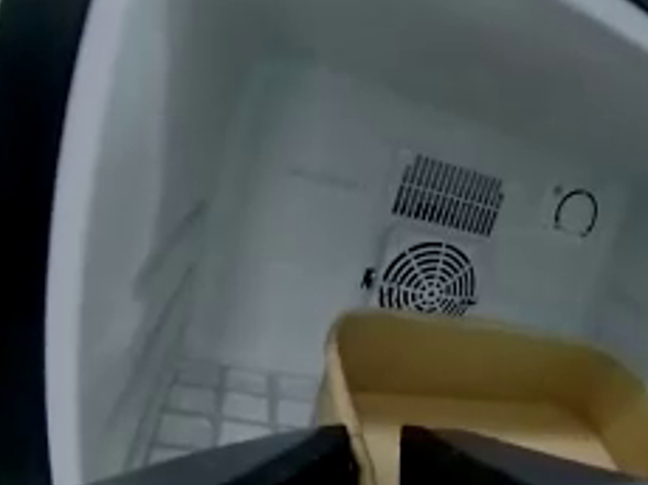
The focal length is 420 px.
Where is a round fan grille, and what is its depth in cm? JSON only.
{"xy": [429, 280], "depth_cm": 32.0}
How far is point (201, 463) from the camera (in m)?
0.08
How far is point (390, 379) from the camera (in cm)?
15.3
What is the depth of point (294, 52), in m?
0.26
